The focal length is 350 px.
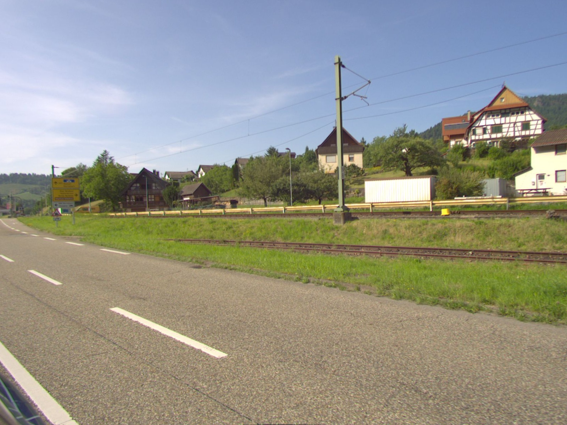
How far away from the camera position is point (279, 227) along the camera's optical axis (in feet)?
59.4

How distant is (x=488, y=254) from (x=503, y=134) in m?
60.5

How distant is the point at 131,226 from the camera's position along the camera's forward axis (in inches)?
1063

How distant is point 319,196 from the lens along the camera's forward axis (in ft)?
143

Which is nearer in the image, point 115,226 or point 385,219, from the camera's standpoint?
point 385,219

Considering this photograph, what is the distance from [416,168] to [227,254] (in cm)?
3952

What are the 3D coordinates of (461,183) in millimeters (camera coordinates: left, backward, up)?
(-14217, -28150, 2245)

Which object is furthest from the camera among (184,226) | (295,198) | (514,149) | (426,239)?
(514,149)

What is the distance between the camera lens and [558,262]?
8332mm

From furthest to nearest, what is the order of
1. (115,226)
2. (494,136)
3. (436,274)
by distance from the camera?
(494,136)
(115,226)
(436,274)

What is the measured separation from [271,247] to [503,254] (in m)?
8.77

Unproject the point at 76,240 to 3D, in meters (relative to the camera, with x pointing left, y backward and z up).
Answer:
(13.47, -23.06, -1.79)

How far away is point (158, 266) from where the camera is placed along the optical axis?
10.6 meters

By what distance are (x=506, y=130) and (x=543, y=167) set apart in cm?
2720

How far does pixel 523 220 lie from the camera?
1214 centimetres

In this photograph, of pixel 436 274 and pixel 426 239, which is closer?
pixel 436 274

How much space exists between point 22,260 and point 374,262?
12277 mm

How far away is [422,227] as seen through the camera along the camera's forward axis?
1381 centimetres

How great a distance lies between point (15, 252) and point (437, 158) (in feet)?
154

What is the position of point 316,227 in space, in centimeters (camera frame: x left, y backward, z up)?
(-160, -1709, -70)

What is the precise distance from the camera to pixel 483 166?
50.2 metres

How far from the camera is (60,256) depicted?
13883mm
